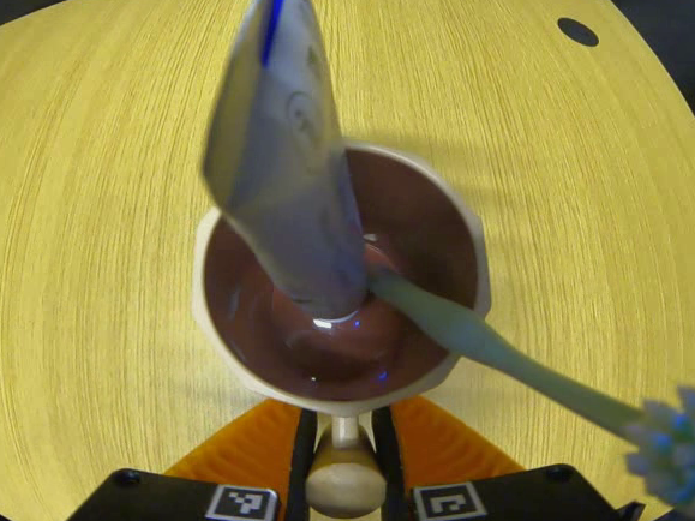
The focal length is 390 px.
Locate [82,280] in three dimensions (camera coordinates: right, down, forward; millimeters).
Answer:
(-210, 22, 253)

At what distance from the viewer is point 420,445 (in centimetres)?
9.5

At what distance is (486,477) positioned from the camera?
7.7 cm

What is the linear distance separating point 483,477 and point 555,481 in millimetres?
19

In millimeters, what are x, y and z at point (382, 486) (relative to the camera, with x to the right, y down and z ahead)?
(9, 65, 81)

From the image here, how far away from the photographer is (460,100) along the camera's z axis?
11.68 inches

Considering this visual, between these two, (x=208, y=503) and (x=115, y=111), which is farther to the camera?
(x=115, y=111)

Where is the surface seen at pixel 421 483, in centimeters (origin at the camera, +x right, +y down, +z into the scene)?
(1.8, 6.2, 7.7)

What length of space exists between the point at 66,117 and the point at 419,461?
16.62 inches

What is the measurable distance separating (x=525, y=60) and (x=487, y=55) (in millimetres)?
43

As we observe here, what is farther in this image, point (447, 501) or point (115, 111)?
point (115, 111)

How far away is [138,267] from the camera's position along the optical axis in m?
0.256

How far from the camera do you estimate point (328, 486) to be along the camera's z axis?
81 mm

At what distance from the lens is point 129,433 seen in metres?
0.229

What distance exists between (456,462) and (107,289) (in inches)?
10.68

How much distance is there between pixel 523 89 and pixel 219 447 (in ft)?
1.246

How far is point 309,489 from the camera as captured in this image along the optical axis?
0.264 feet

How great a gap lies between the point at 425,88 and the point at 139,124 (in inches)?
10.04

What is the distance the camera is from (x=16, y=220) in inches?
10.28

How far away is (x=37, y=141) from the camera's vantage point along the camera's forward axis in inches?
10.96
